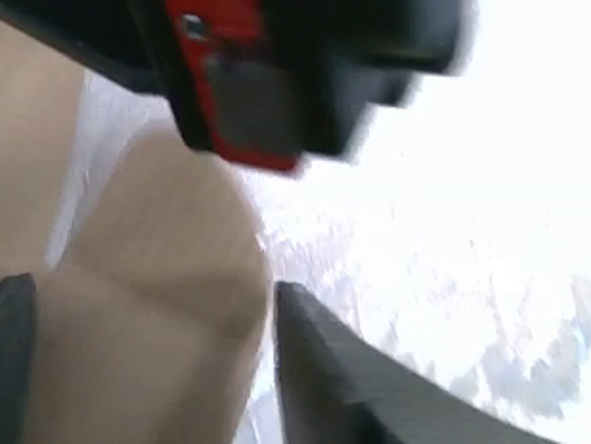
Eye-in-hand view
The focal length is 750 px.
(1) Distance of the spot at (136, 154) from the lens? Answer in centimeters.
Solution: I'd estimate 16.7 cm.
(2) Please identify which of the spot at (270, 372) and the spot at (44, 421) is nearest the camera.
Solution: The spot at (44, 421) sits closer.
(3) how about the spot at (150, 435), is it farther than 31 cm from the camera
Solution: nope
(4) Given the spot at (138, 282) and the spot at (469, 358), return the one closer to the camera.
Solution: I'd say the spot at (138, 282).
(5) Can you tell if the spot at (96, 320) is more than 40 cm away from the camera?
Solution: nope
(6) Estimate how far the spot at (136, 154) lies from the spot at (44, 421) in the physical scene. Answer in centimeters.
Solution: About 6.1 cm.
